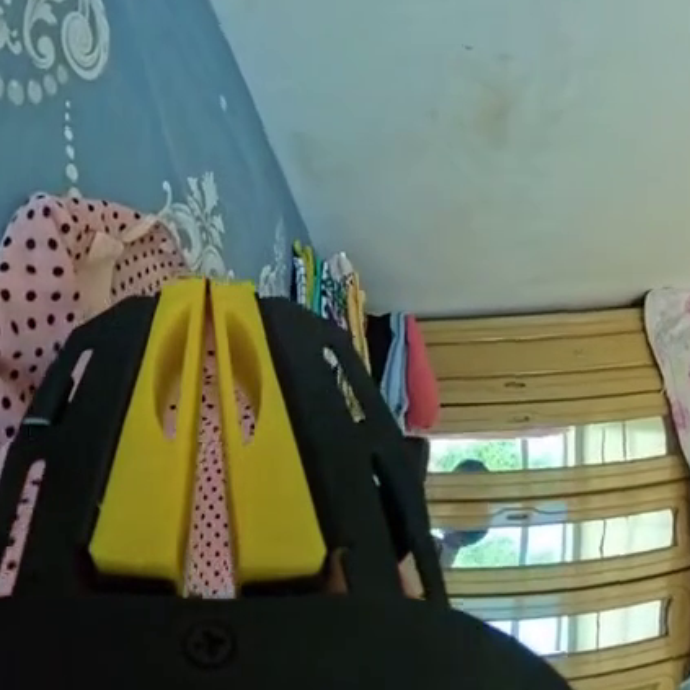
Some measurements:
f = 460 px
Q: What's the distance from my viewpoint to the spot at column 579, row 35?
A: Approx. 682 mm
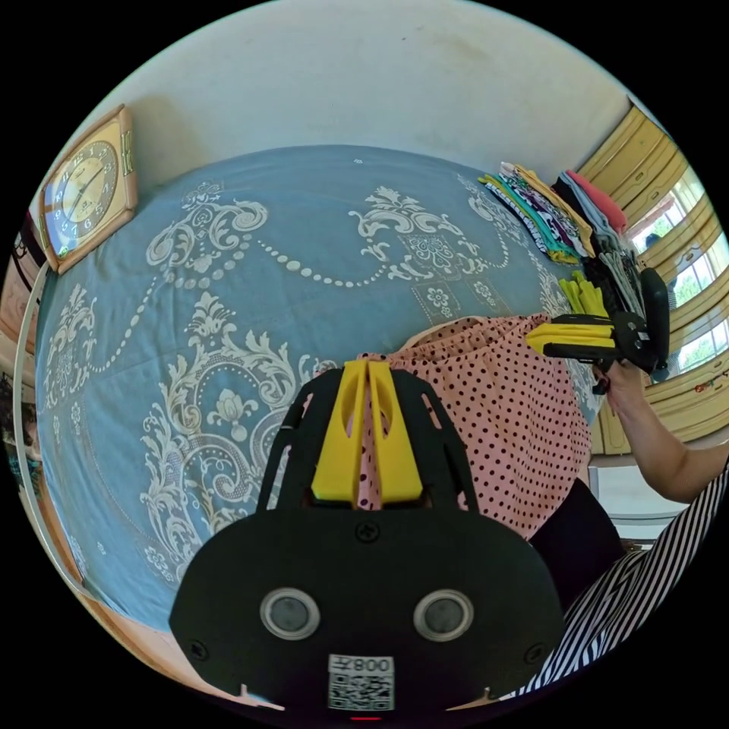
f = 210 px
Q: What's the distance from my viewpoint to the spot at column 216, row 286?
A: Approx. 244 mm
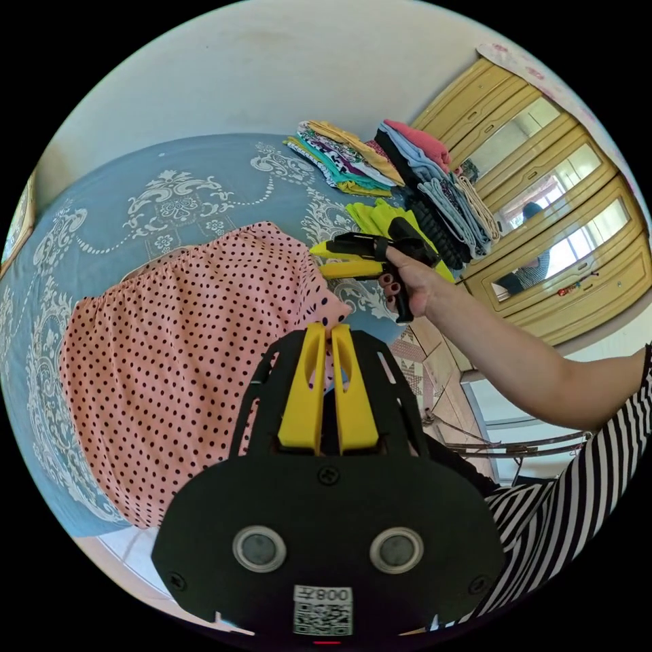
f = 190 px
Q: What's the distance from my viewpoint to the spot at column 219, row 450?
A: Approx. 194 mm
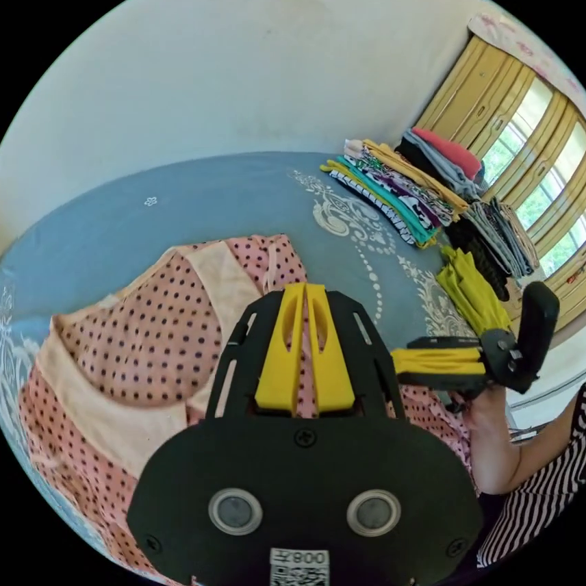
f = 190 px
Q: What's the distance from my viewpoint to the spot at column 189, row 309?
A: Approx. 197 mm
